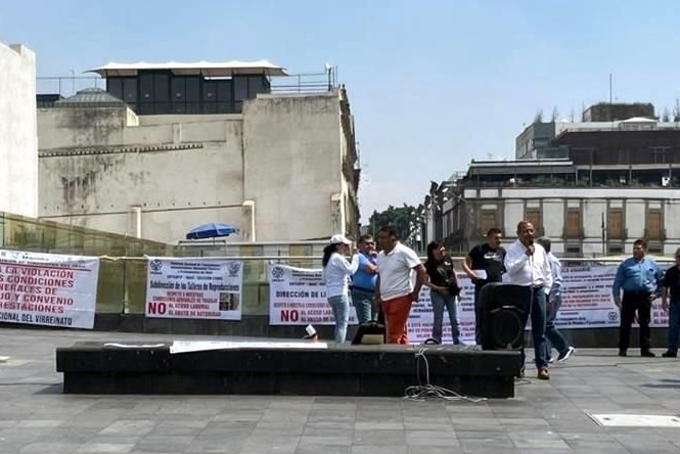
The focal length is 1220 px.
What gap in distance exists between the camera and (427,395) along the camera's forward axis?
12.2 metres

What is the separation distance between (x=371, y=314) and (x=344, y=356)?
16.4 ft

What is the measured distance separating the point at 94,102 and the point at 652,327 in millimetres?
45733

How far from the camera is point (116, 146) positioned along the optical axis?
6031 centimetres

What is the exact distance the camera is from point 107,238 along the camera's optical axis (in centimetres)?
3422

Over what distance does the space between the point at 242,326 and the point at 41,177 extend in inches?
1557

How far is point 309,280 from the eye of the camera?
75.0ft

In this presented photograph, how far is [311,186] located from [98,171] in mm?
10724

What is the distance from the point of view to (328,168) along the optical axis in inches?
2323

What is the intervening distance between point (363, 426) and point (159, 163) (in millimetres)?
50687

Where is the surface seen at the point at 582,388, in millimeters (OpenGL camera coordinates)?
(2620, -1741, -13355)

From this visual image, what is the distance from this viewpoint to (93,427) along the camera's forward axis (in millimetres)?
10190

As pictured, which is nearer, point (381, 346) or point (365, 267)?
point (381, 346)

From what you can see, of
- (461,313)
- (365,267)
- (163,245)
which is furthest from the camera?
(163,245)

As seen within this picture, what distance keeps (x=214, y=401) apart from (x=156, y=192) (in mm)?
48755

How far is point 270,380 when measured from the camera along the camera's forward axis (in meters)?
12.4

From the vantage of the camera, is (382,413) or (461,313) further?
(461,313)

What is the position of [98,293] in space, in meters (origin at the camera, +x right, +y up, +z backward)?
(-4.87, -1.35, -24.59)

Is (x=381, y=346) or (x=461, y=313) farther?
(x=461, y=313)

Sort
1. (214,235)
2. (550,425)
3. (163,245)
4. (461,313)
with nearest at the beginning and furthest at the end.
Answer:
(550,425)
(461,313)
(163,245)
(214,235)

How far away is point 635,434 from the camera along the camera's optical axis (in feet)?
33.0

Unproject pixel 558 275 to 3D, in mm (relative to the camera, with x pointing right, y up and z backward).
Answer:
(2937, -651, -16541)

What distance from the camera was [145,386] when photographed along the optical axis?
1240cm
